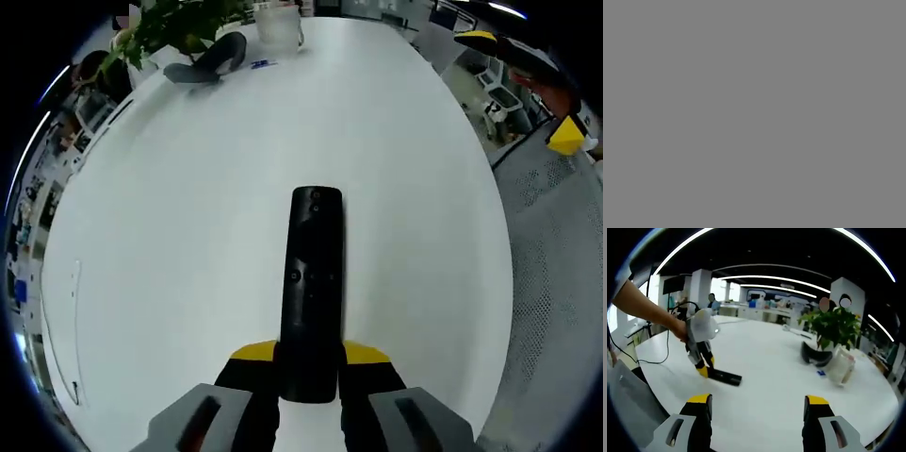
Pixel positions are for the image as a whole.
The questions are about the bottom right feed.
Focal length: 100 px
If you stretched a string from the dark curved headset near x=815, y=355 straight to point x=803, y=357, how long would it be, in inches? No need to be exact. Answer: It's about 3 in.
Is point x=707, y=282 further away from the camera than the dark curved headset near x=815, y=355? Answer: Yes.
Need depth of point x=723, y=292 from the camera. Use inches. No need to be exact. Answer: Depth: 169 in.
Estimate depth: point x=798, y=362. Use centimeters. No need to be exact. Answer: The depth is 43 cm.
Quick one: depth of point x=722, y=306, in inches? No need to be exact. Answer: I'd estimate 121 in.
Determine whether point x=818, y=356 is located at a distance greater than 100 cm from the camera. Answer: No.
